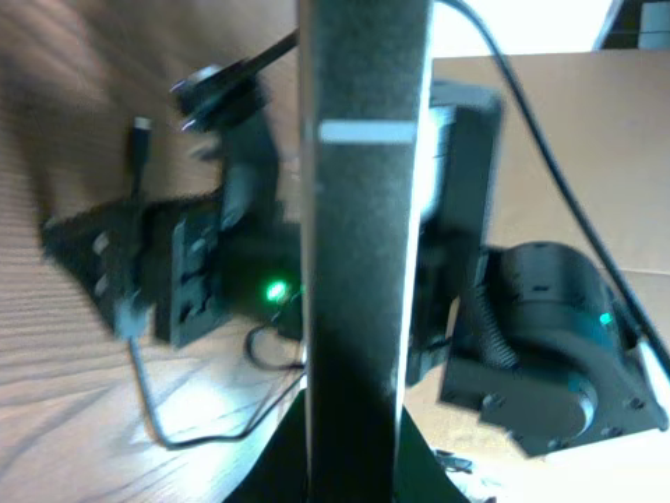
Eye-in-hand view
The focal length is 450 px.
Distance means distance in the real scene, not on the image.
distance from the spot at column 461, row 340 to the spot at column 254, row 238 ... 10.5 cm
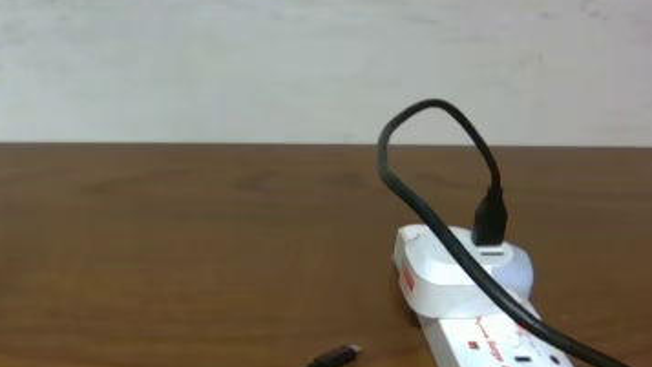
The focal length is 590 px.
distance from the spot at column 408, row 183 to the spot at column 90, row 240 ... 28.8 cm
